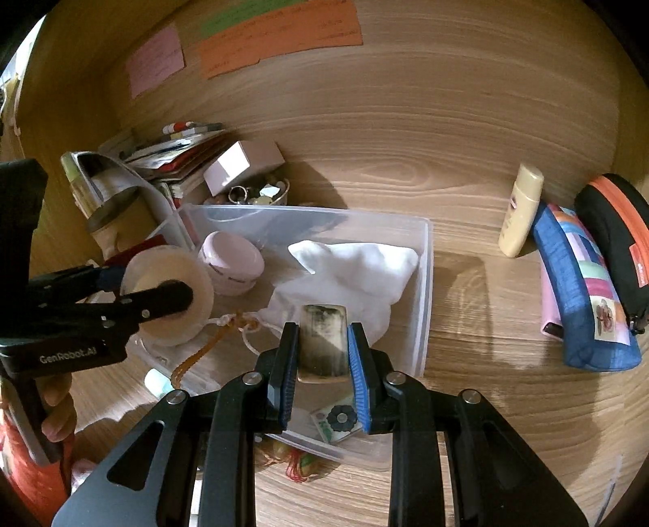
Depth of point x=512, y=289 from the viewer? 19.4cm.
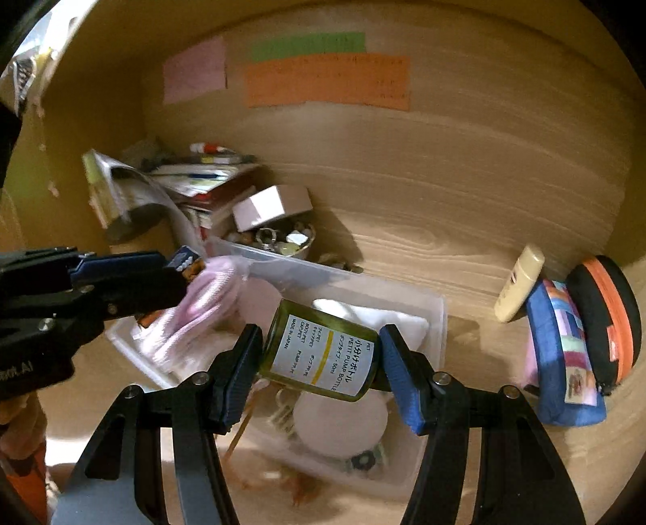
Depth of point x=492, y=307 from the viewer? 27.1cm.
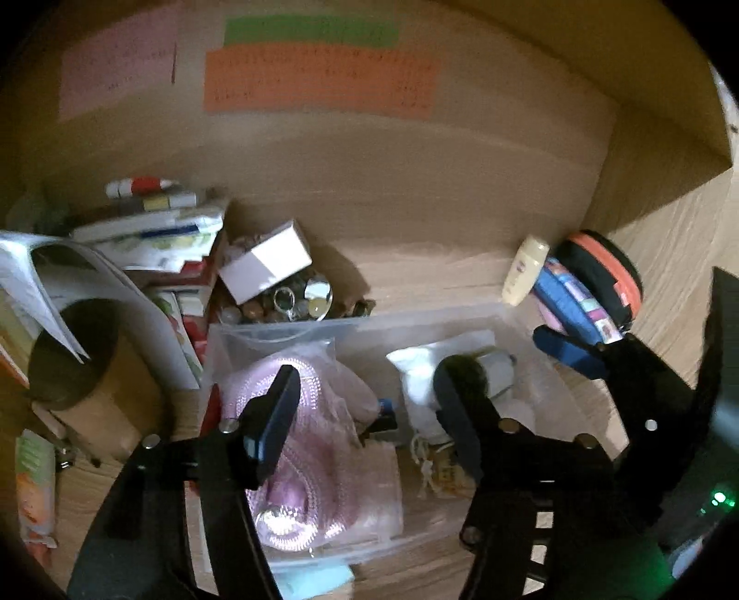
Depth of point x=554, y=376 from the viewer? 18.8cm.
